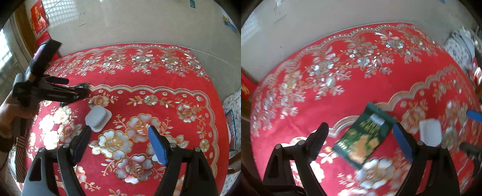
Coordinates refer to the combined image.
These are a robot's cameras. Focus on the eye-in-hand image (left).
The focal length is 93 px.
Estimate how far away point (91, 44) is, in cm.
43.6
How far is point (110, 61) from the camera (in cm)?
30.7
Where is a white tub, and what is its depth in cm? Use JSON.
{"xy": [98, 117], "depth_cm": 16.8}
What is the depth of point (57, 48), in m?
0.113
